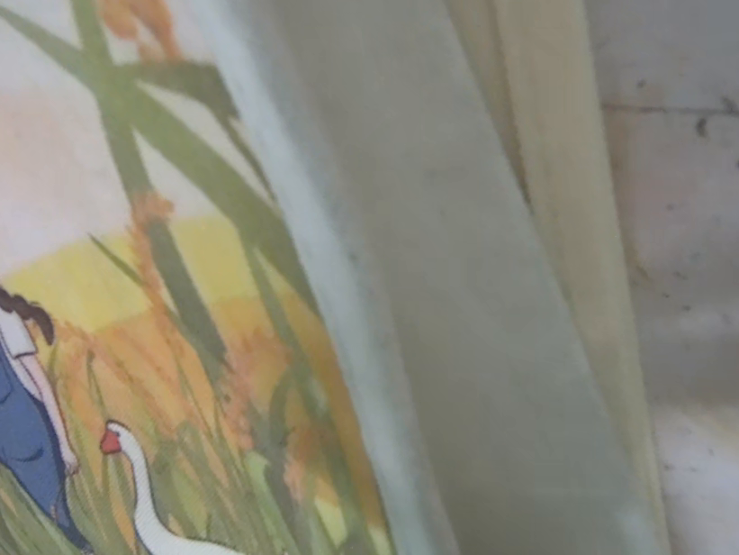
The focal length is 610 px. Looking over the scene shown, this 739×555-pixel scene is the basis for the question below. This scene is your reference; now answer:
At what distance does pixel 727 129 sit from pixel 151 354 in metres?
0.11

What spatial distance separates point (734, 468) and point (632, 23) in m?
0.07

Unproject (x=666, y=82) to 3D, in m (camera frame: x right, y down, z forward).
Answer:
(0.041, -0.026, 0.085)

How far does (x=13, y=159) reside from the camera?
0.11 meters

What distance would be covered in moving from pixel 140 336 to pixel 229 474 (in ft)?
0.11

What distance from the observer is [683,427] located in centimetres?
10.8

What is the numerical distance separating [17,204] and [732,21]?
0.13 metres

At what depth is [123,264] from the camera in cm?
11.3

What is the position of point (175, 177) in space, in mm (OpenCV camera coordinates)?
(-30, -14, 92)

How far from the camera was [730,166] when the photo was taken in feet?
0.29

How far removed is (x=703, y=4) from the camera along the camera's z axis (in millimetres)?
80

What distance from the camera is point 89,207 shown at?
0.356ft

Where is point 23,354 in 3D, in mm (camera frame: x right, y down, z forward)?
(-89, 18, 154)

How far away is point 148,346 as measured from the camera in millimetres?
124

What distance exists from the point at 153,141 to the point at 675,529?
116mm

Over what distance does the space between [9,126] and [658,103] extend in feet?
0.36

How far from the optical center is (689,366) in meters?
0.10

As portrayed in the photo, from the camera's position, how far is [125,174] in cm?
9.7
